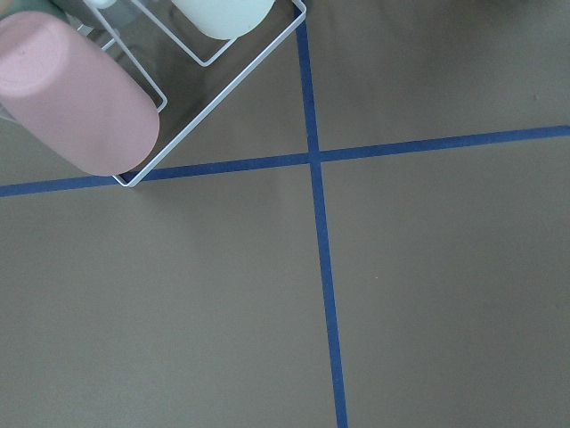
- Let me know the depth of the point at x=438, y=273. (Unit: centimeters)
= 37.4
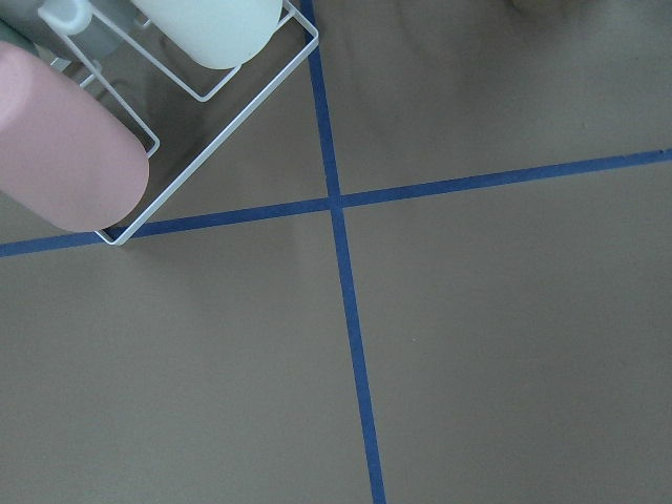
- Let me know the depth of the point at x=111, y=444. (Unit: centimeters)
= 36.8
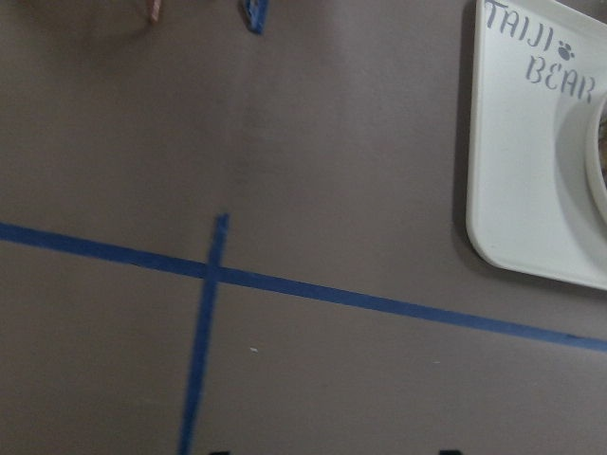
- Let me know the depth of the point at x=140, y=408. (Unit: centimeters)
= 25.4
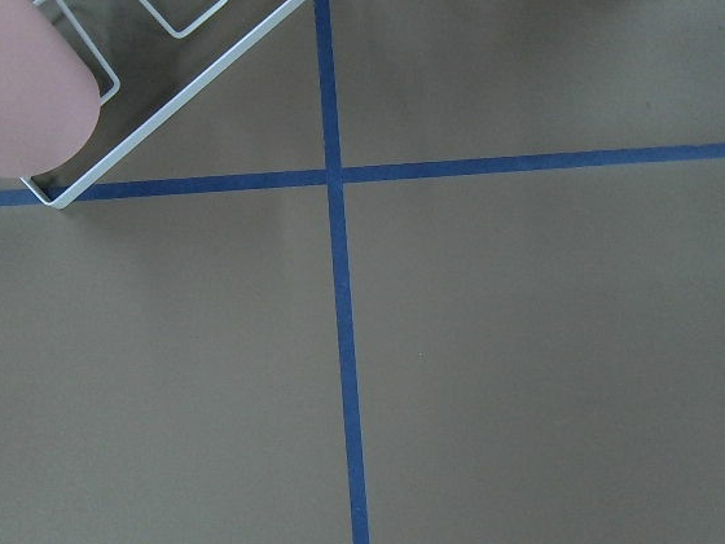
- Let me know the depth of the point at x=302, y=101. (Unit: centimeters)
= 37.6
